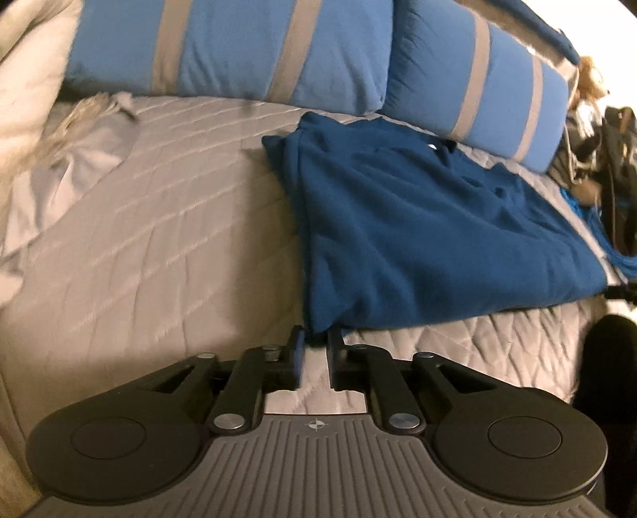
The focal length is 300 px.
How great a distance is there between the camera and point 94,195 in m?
0.214

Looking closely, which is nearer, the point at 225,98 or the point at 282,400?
the point at 282,400

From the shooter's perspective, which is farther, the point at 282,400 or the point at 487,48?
the point at 487,48

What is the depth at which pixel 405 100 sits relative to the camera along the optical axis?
476 mm

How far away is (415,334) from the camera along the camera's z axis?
197 mm

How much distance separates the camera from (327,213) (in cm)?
18.0

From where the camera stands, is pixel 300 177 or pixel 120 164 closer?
pixel 300 177

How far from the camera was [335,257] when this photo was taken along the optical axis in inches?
6.25

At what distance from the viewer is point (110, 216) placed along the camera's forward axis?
0.203m

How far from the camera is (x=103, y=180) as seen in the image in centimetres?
23.0

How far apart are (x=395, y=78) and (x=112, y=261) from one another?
0.532m

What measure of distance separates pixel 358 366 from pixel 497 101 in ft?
2.200

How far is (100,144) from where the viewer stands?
0.253m

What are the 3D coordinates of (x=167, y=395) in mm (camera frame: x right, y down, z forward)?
(-39, 33, 65)

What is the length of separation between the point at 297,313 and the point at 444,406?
133 millimetres

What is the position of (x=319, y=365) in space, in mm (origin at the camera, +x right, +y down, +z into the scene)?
(3, 59, 170)

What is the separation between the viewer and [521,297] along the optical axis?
7.77 inches

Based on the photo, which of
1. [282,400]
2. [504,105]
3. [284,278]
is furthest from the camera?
[504,105]

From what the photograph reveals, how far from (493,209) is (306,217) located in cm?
23.4

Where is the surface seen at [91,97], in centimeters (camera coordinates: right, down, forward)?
(-34.1, -25.8, 29.8)

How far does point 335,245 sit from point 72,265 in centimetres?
18.9

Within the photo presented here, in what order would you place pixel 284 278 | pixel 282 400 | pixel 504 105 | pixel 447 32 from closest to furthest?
1. pixel 282 400
2. pixel 284 278
3. pixel 447 32
4. pixel 504 105

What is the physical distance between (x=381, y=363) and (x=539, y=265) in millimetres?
209
